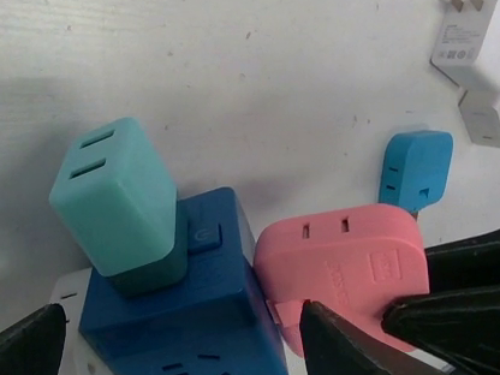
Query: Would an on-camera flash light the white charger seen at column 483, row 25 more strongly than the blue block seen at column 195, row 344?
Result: no
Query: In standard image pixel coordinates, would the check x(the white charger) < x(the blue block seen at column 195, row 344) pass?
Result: no
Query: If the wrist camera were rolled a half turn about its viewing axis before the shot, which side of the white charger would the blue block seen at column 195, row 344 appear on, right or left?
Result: right
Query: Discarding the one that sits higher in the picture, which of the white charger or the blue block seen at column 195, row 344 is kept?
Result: the blue block
